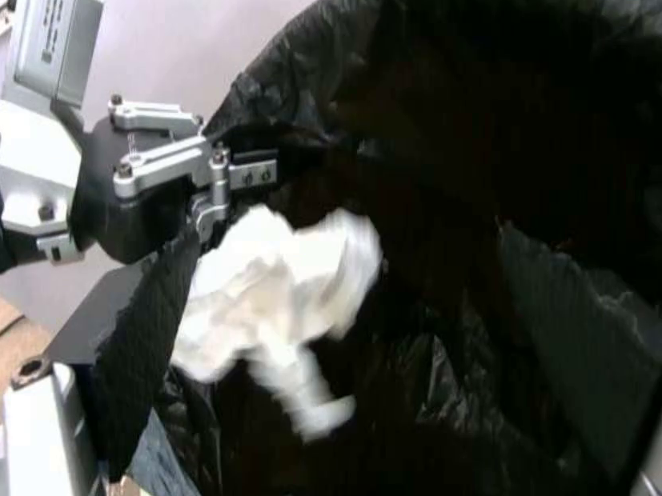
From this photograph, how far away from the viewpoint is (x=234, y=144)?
21.5 centimetres

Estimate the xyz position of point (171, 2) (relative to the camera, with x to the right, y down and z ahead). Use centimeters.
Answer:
(-19.2, -22.2, 45.8)

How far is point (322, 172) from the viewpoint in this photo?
0.810 feet

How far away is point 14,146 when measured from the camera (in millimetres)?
157

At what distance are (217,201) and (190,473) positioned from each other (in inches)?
4.10

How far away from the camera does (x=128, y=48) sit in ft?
1.494

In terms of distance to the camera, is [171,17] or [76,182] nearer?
[76,182]

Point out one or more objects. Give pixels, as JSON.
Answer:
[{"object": "tissue", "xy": [278, 286]}]

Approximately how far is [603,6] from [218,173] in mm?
169

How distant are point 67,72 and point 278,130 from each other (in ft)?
0.321

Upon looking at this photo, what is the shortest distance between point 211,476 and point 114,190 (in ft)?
0.392

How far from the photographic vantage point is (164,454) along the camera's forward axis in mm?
185

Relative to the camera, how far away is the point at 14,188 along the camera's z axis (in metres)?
0.159

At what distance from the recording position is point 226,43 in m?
0.513

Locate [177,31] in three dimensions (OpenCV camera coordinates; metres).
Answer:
(-0.192, -0.203, 0.475)

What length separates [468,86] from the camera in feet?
0.591

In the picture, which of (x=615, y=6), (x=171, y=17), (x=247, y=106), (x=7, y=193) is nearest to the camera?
(x=615, y=6)
